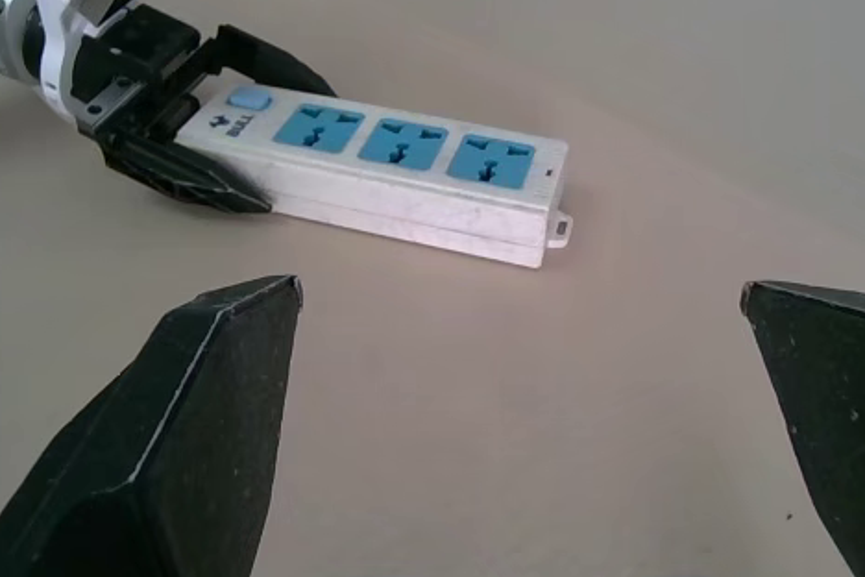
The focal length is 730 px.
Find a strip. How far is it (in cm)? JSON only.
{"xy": [392, 163], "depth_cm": 31.8}
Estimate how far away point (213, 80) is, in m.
0.37
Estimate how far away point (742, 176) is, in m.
0.38
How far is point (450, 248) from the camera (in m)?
0.33
